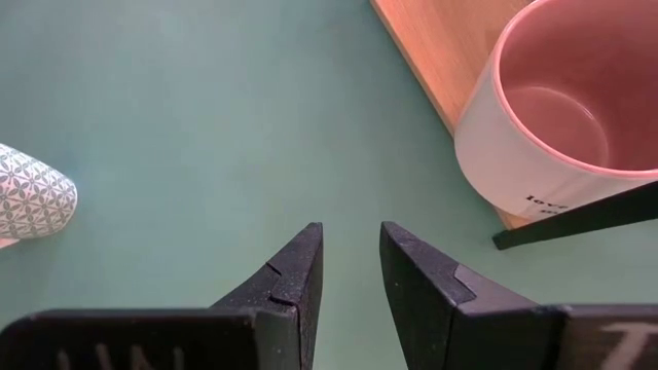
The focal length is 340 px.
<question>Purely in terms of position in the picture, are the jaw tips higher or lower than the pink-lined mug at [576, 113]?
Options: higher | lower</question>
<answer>lower</answer>
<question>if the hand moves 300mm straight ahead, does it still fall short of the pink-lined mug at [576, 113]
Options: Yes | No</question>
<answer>No</answer>
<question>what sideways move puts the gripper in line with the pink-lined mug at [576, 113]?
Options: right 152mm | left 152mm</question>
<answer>right 152mm</answer>
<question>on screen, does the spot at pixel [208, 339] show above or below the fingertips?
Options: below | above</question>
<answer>below</answer>
